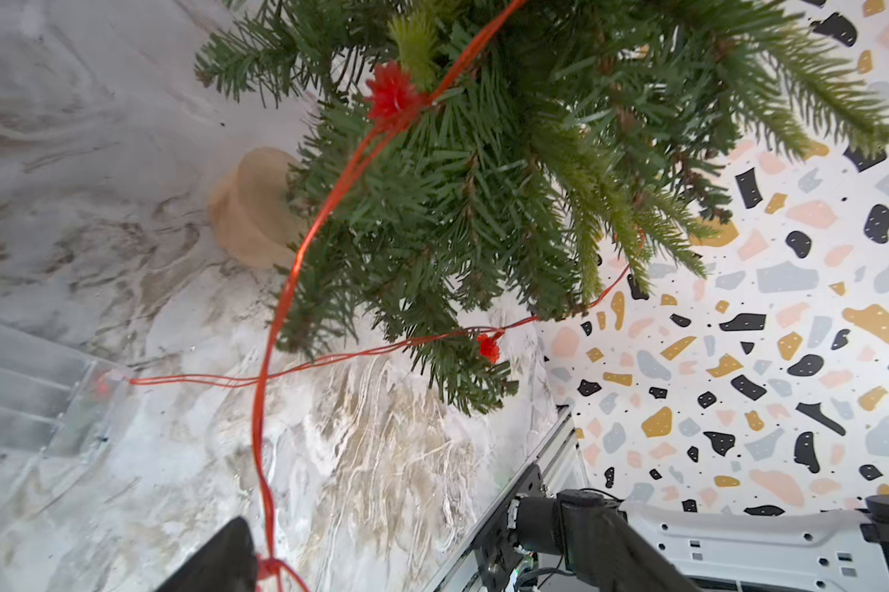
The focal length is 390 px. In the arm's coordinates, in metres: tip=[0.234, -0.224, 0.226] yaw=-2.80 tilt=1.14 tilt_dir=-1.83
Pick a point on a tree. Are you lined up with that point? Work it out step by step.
Tree: pixel (655, 58)
Where the gripper would land, going straight down: (132, 504)
Error right in the image ~ 0.042 m
Error up in the image ~ 0.142 m
Image right, in the arm's axes = (cos(yaw), sin(yaw)) = (cos(-2.80), sin(-2.80)) = (-0.942, -0.335)
Image up, in the arm's axes = (-sin(yaw), cos(yaw)) = (0.335, -0.942)
Move = error right * image right + error up * image up = 0.042 * (-0.942, -0.335) + 0.142 * (0.335, -0.942) = (0.008, -0.148) m
New position = tip + move = (0.234, -0.224) + (0.008, -0.148) = (0.242, -0.372) m
Length of the move = sqrt(0.008**2 + (-0.148)**2) = 0.148 m
Lined up (within 0.02 m)? 0.148 >= 0.02, so no
